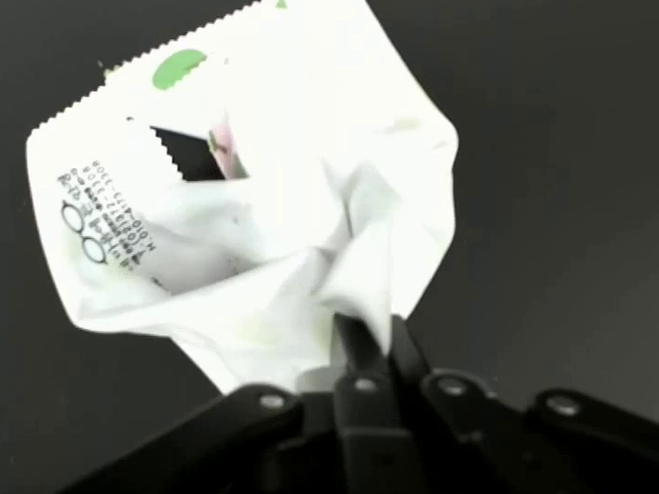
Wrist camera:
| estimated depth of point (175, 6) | 21.5 centimeters |
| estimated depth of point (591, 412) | 12.3 centimeters |
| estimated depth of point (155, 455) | 10.0 centimeters |
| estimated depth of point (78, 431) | 25.8 centimeters |
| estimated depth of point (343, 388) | 12.7 centimeters |
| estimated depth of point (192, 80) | 21.7 centimeters |
